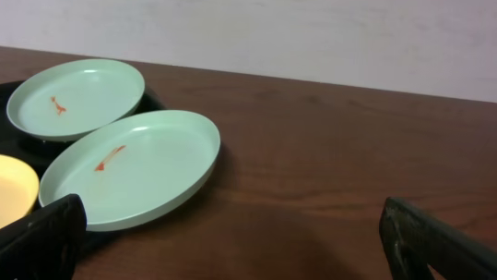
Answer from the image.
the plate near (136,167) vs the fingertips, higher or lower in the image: higher
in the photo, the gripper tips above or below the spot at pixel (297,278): above
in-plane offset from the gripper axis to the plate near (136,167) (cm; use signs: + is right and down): -10.6, 12.5
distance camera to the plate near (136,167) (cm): 33.7
